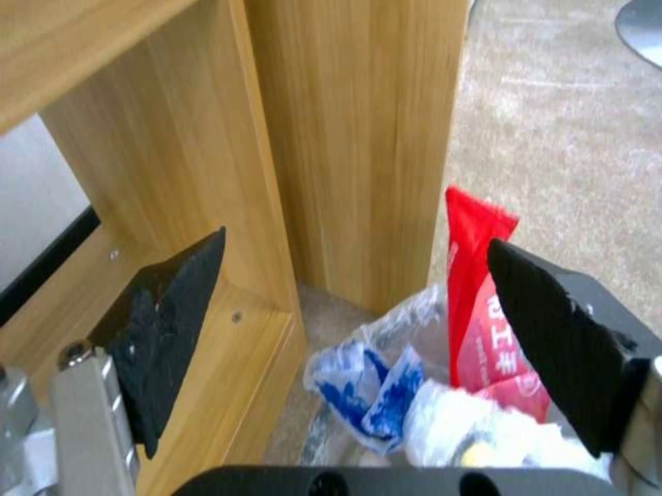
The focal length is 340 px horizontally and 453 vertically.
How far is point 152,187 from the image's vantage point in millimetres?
458

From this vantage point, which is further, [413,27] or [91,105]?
[91,105]

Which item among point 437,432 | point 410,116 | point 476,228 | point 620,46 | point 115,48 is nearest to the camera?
point 115,48

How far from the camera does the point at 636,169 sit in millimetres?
682

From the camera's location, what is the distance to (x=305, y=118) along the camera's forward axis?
41.8 cm

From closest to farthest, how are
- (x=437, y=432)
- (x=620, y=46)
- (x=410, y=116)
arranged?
(x=437, y=432)
(x=410, y=116)
(x=620, y=46)

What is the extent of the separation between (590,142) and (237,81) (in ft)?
2.638

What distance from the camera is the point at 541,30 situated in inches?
41.55

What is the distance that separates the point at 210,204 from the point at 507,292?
37.6 centimetres

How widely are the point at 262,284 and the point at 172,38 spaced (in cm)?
24.0

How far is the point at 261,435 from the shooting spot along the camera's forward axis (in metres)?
0.429

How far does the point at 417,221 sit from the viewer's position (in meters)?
0.424

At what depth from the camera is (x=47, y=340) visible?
0.474m

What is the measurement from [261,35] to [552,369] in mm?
383

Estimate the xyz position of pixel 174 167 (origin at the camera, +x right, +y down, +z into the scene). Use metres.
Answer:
(-0.189, -0.077, 0.411)

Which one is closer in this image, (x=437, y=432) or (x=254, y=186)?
(x=437, y=432)

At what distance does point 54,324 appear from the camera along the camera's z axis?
489 mm

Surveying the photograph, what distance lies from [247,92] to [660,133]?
910mm

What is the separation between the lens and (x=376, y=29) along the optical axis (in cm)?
32.3

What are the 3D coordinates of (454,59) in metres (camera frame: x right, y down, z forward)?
(0.114, -0.132, 0.306)

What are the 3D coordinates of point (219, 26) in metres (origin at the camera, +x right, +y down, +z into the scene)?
(-0.090, -0.138, 0.273)

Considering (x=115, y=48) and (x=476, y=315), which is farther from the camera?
(x=476, y=315)

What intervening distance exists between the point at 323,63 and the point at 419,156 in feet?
0.429
